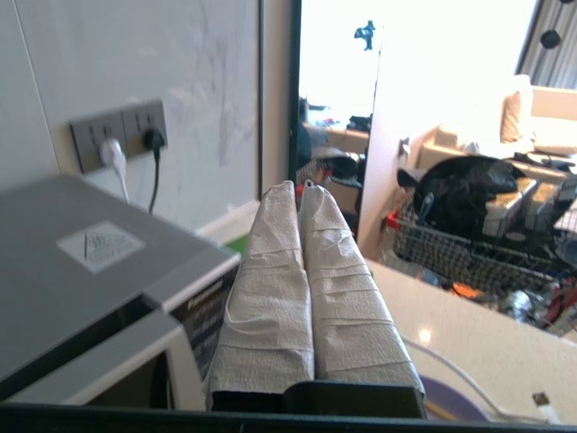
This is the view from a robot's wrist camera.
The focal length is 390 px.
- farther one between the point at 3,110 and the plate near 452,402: The plate near 452,402.
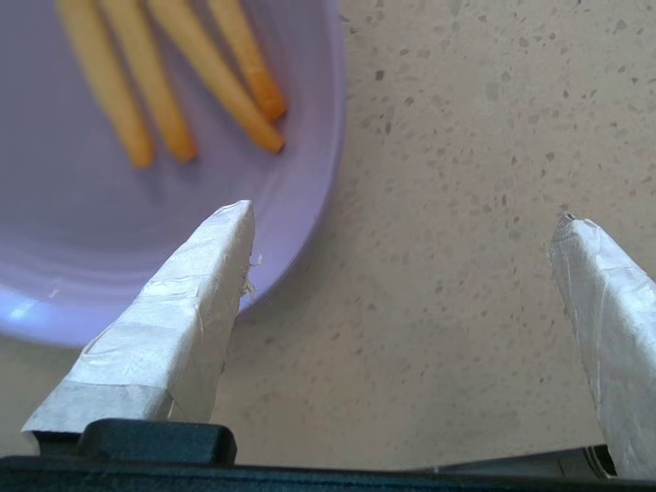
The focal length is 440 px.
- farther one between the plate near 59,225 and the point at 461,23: The plate near 59,225.
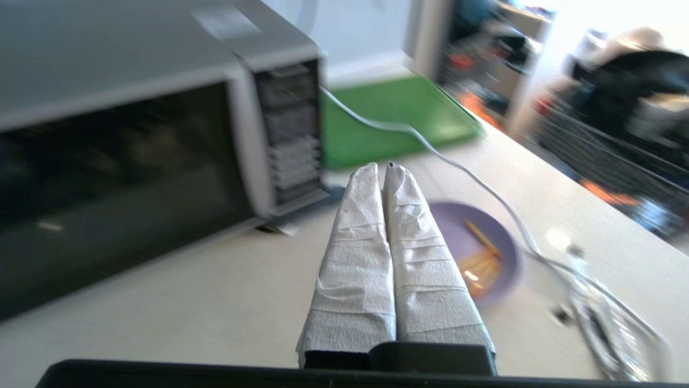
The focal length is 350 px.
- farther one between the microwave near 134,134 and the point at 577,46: The point at 577,46.
